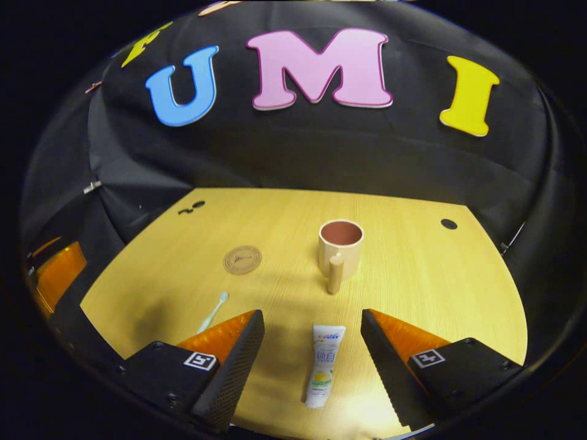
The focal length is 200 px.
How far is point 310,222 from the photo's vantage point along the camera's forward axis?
52.4cm

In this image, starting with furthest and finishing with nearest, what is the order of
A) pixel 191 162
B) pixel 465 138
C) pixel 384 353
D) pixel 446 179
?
1. pixel 191 162
2. pixel 446 179
3. pixel 465 138
4. pixel 384 353

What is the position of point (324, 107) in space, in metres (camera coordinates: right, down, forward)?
(0.073, -0.326, 0.420)

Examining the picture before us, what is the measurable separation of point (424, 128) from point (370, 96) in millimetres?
175

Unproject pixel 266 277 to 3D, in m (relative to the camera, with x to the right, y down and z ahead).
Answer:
(-0.055, 0.128, 0.371)

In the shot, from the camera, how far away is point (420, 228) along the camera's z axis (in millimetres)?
437

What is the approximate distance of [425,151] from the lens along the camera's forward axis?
43.2cm

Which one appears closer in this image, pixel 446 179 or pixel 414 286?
pixel 414 286

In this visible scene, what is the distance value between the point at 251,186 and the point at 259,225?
10.43 inches

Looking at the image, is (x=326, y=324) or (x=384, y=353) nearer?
(x=384, y=353)

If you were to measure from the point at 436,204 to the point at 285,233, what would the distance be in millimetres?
503

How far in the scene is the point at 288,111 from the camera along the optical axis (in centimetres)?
44.8

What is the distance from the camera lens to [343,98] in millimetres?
389

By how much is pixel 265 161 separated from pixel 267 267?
38.7 cm

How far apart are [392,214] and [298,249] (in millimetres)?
293

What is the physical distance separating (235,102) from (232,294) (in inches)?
21.44

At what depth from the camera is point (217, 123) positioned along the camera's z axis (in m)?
0.505

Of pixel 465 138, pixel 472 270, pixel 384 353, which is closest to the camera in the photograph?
pixel 384 353

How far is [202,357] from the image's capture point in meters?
0.066

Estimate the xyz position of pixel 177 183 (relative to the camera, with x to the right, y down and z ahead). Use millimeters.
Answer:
(-514, -185, 745)

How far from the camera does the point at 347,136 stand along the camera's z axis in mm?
472

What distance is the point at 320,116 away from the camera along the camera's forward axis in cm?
44.3

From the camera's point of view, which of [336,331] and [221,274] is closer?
[336,331]
